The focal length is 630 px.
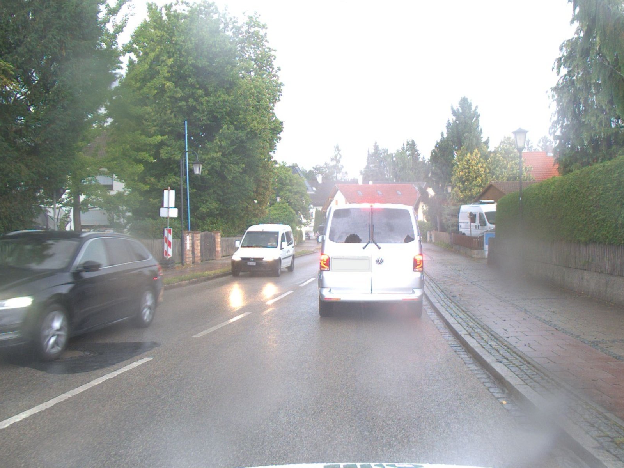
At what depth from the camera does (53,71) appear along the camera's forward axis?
46.7 feet

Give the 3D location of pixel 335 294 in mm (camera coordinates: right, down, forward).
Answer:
(395, 958, 10461)

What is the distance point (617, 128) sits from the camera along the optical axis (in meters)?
17.7

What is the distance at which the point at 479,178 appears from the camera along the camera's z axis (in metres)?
44.7

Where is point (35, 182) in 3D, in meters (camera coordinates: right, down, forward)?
(-6.59, -1.17, 15.34)

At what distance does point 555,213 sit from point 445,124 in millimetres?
35890

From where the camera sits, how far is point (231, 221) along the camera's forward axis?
38331 millimetres

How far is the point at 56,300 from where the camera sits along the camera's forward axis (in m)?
7.62

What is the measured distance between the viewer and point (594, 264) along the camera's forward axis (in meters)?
12.5

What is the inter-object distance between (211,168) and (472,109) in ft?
85.9

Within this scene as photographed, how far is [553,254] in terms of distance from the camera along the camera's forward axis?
15485 mm

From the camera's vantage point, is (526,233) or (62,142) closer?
(62,142)

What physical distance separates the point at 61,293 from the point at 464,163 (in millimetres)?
40726

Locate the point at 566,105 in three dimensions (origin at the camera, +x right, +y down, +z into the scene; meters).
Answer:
(7.62, -3.67, 18.57)

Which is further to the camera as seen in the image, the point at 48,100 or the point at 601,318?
the point at 48,100

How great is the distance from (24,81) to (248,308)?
7112 mm

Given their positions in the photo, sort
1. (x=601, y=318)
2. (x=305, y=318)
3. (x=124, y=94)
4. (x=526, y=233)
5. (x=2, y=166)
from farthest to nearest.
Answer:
(x=124, y=94) > (x=526, y=233) > (x=2, y=166) > (x=305, y=318) > (x=601, y=318)

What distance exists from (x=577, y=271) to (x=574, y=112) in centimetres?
724

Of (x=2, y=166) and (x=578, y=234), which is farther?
(x=2, y=166)

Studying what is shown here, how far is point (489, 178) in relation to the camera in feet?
147

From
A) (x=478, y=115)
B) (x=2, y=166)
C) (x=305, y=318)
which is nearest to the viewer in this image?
(x=305, y=318)

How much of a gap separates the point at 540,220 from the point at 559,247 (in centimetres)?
168

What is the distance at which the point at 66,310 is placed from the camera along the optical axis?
754 centimetres
